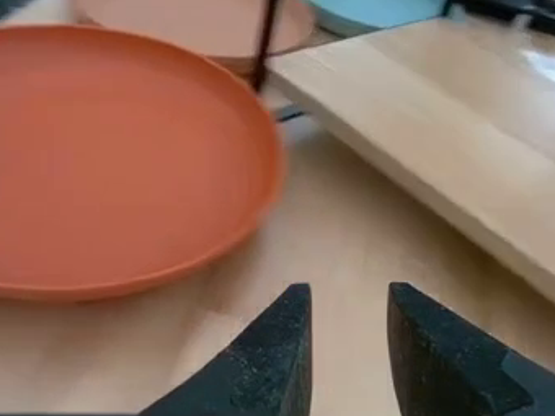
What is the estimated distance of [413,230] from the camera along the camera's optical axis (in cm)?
28.9

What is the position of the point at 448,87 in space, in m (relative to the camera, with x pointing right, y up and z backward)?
(0.109, 0.077, -0.333)

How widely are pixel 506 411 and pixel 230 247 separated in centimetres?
16.7

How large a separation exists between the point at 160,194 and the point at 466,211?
146 millimetres

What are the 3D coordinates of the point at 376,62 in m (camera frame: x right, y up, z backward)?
(0.063, 0.093, -0.337)

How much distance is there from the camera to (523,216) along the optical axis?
0.816 ft

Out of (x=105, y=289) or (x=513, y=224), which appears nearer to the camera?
(x=105, y=289)

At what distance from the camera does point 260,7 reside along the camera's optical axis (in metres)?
0.46

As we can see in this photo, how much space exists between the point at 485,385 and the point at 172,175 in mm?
229

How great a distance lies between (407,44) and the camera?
0.37 metres

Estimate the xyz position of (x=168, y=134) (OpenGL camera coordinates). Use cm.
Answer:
(-5.9, 4.0, -29.5)

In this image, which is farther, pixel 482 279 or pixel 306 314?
pixel 482 279

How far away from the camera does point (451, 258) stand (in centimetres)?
28.0

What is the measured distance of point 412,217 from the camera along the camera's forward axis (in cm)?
29.8

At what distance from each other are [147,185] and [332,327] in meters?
0.11

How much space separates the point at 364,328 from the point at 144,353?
9.4 centimetres

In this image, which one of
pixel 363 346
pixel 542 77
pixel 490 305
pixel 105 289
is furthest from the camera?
pixel 542 77

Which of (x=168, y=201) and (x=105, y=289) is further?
(x=168, y=201)

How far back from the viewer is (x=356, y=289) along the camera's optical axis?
0.25 metres

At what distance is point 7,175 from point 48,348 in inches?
3.74

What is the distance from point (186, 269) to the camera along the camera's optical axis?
0.673ft

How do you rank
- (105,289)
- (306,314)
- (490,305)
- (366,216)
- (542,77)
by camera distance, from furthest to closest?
(542,77) > (366,216) > (490,305) > (105,289) > (306,314)

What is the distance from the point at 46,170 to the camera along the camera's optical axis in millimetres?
260
